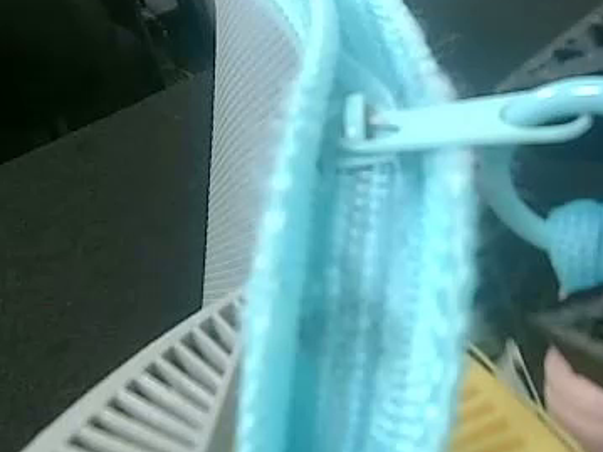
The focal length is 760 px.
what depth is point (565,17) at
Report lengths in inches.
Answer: ~14.5 inches.
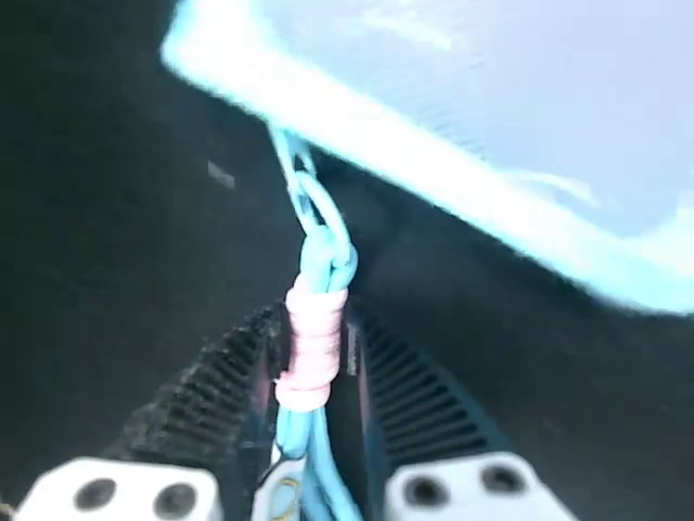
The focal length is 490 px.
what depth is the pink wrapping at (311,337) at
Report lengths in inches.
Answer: ~4.8 inches.
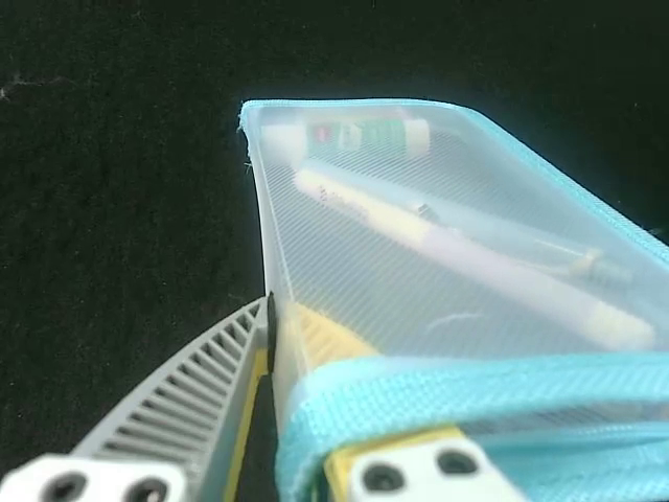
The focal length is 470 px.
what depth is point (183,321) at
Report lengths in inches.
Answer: ~9.3 inches.
